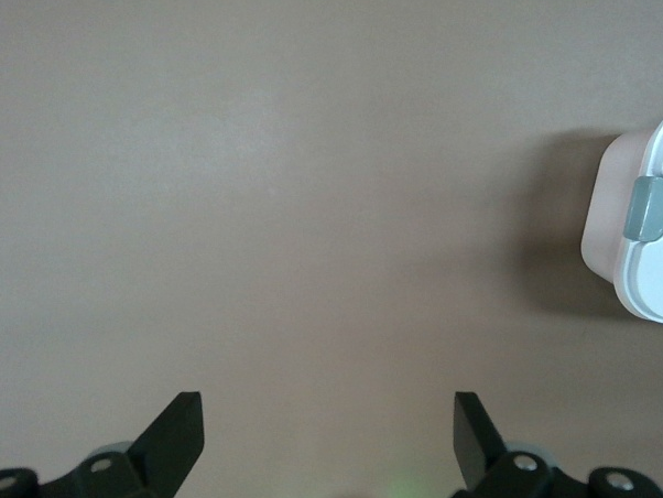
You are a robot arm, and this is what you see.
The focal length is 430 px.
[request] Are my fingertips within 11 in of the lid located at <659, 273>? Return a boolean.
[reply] false
